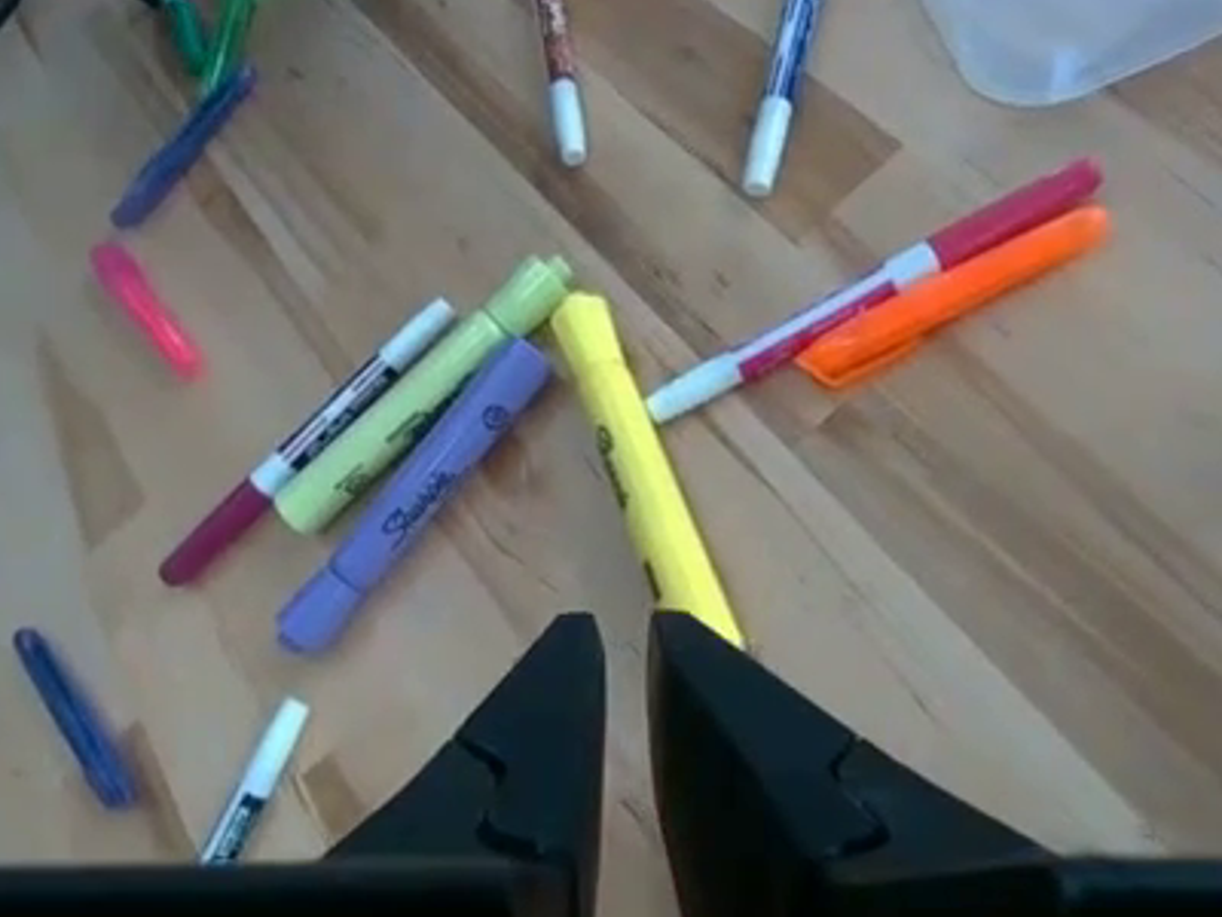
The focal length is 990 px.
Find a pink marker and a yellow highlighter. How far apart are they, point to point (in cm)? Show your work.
Pink marker: at (1052, 194), depth: about 26.5 cm
Yellow highlighter: at (664, 536), depth: about 27.0 cm
Offset across the image: about 13.9 cm
Depth offset = 27.0 - 26.5 = 0.5 cm
Distance = sqrt(offset across the image^2 + depth offset^2) = sqrt(13.9^2 + 0.5^2) = 13.9 cm
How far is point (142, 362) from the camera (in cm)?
39.4
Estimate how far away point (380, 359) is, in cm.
33.6
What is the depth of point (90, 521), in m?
0.378
